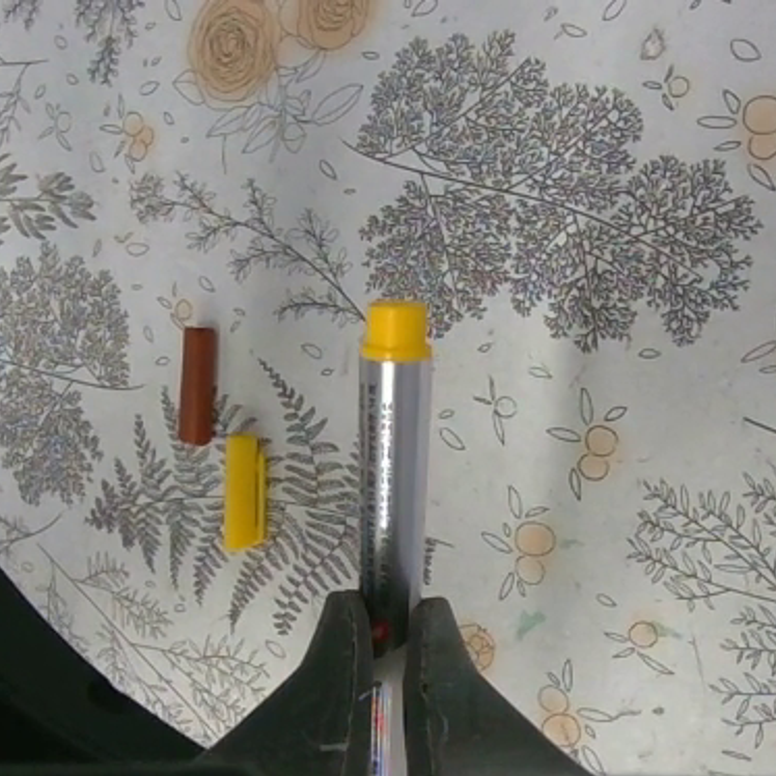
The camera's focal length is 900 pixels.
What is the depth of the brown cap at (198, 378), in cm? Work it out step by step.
Real span ≈ 4.1 cm
Edges: (195, 445), (201, 329)
Span in pixels = √((201 - 195)² + (445 - 329)²) = 116 px
Distance = focal length · real span / span in pixels = 900 · 4.1 / 116 = 31.8 cm
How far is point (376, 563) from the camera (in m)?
0.132
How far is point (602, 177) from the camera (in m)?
0.254
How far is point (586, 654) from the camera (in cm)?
27.5
